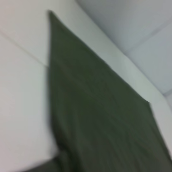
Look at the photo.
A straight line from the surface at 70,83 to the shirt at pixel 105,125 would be 12.0 cm long.
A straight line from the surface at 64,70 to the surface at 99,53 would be 31.9 cm long.
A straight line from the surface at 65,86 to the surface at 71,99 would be 3.1 cm long.
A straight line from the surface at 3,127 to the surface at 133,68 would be 88.9 cm long.
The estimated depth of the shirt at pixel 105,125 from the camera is 47.8 cm.
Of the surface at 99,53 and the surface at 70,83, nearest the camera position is the surface at 70,83.
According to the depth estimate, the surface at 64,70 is 47.5 cm from the camera.
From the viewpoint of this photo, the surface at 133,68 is 107.5 cm away.
